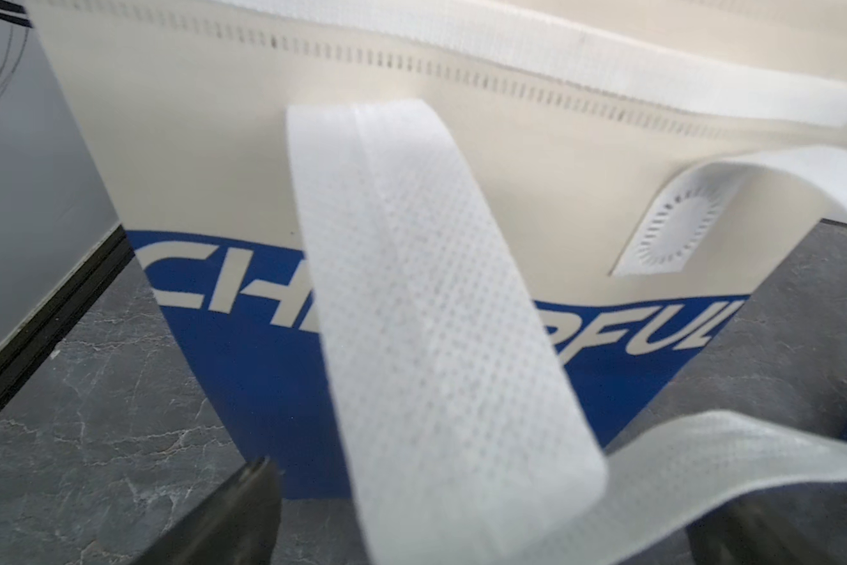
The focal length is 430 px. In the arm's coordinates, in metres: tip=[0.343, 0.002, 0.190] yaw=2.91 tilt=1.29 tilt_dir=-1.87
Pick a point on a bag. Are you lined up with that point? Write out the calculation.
Bag: at (382, 71)
Where the gripper would land if lowered straight down: (478, 473)
Gap right in the picture ≈ -0.033 m
Gap up in the picture ≈ 0.047 m
Picture right, in the arm's axes = (cos(yaw), sin(yaw)) = (cos(2.91), sin(2.91)) = (-0.973, 0.230)
Picture up, in the arm's axes = (-sin(yaw), cos(yaw)) = (-0.230, -0.973)
Move = gap right · picture right + gap up · picture up = -0.033 · (-0.973, 0.230) + 0.047 · (-0.230, -0.973) = (0.021, -0.053) m
Goal = tip + move = (0.343, 0.002) + (0.021, -0.053) = (0.364, -0.051) m
Length of the move = √(0.021² + (-0.053)²) = 0.057 m
Lined up (within 0.02 m)? 0.057 ≥ 0.02, so no
